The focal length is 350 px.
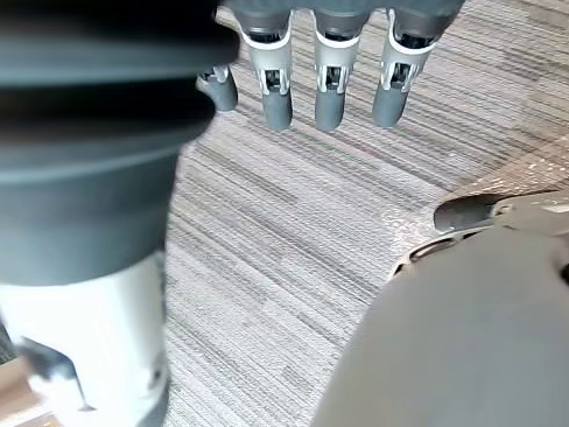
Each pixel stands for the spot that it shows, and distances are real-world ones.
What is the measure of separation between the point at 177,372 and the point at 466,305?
821 millimetres

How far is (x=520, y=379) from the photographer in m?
0.11

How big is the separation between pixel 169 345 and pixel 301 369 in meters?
0.34

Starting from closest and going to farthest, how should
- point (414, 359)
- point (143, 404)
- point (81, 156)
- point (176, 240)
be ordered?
point (81, 156), point (143, 404), point (414, 359), point (176, 240)

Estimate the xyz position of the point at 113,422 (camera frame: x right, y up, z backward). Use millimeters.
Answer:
(-37, -46, -81)

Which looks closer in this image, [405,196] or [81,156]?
[81,156]

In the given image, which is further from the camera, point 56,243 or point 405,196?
point 405,196

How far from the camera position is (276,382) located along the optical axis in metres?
0.71

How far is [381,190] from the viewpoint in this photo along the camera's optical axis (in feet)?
2.01

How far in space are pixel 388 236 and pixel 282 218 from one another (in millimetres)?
210

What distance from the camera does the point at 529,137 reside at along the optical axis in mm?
508

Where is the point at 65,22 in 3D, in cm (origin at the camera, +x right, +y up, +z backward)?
(-2.6, 2.3, -4.3)

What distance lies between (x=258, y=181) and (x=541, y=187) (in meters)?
0.49

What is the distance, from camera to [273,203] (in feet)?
2.33

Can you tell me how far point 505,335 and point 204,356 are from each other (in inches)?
30.13

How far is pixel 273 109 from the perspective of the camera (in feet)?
0.56

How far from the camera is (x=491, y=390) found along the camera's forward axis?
109 millimetres

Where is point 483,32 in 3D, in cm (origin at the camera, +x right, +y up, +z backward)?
(31.8, 29.1, -53.9)

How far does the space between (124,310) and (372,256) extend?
1.924ft

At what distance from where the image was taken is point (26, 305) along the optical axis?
64 millimetres

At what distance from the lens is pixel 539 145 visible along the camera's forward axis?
0.50m

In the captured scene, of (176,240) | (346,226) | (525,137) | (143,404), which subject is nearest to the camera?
(143,404)
